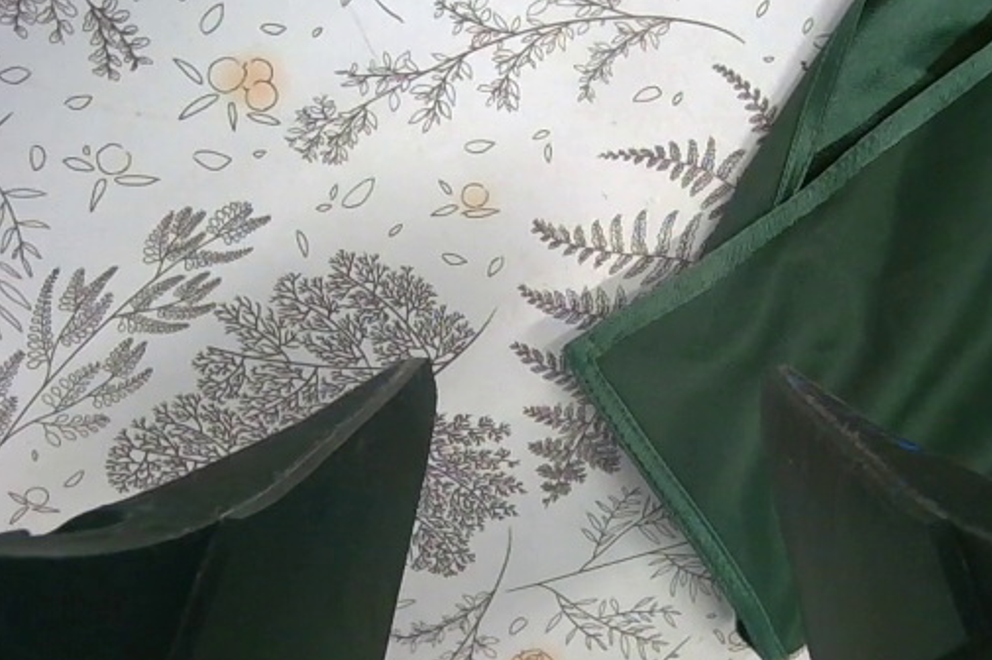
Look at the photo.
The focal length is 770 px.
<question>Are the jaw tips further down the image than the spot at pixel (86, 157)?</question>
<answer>Yes.</answer>
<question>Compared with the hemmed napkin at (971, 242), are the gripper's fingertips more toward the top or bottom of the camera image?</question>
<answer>Bottom.</answer>
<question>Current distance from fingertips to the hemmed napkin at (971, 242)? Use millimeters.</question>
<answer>Roughly 146 millimetres.</answer>
